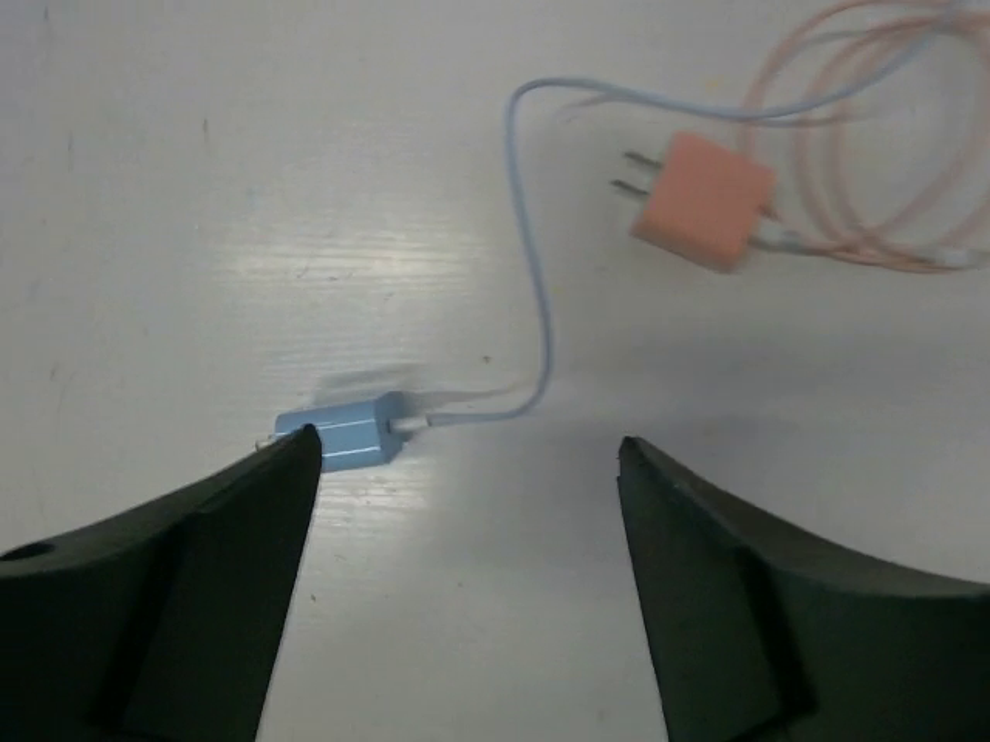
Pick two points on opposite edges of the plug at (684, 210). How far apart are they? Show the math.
True size ≈ 4.4 cm
Edge pixels: (667, 249), (714, 145)
Apparent size = √((714 - 667)² + (249 - 145)²) = 114 px
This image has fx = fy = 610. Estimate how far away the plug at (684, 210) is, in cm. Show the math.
Depth = focal length · true size / apparent size = 610 · 4.4 / 114 = 23.5 cm
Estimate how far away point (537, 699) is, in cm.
29.1
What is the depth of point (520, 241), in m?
0.270
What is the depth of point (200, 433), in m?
0.288
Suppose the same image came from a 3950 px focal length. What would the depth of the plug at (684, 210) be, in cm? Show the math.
Depth = focal length · true size / apparent size = 3950 · 4.4 / 114 = 152.5 cm
